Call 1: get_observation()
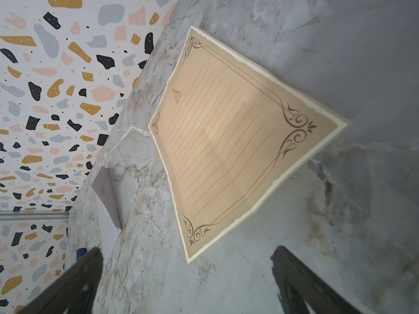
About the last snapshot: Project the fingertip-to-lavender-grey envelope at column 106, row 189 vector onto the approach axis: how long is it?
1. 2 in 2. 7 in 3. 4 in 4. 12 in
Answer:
4
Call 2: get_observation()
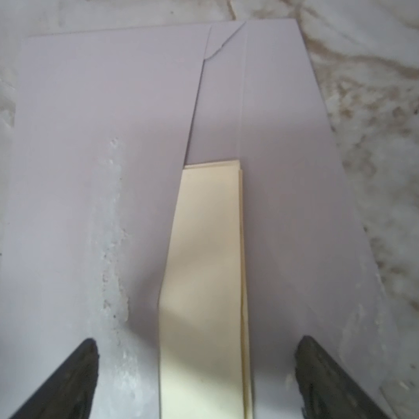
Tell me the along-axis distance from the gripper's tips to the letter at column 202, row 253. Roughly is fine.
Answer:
1 in
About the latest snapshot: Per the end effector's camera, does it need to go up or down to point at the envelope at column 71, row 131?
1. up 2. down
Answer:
1
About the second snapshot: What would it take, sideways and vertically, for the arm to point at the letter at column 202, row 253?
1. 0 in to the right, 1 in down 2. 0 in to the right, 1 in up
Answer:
2
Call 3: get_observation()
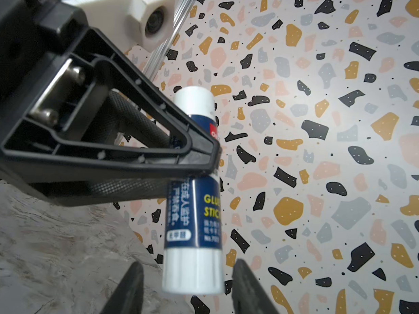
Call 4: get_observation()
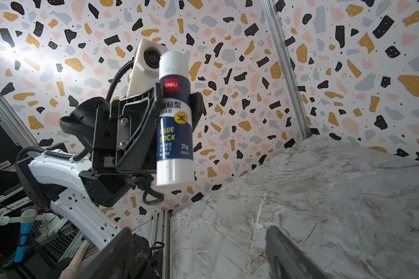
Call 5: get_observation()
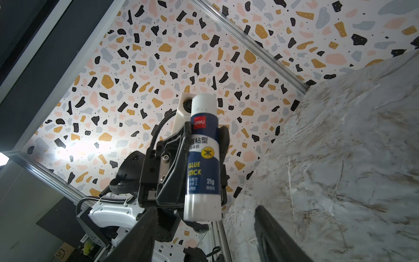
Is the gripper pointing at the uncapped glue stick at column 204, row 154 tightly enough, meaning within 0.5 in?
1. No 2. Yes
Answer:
1
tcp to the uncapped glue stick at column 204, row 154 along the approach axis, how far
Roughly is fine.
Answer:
1 in
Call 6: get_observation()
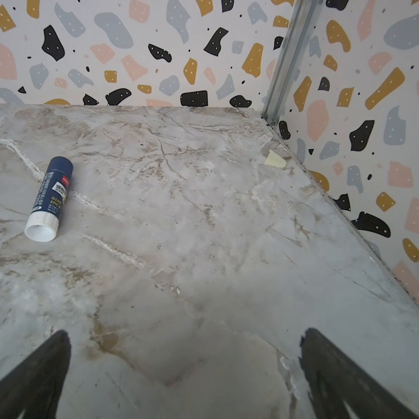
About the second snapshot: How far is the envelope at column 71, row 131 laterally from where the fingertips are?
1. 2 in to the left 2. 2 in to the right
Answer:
1
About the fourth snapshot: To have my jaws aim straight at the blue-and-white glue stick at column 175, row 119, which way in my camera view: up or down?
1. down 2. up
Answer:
2
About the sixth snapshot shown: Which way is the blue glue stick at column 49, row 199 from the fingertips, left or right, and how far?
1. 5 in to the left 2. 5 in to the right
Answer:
1
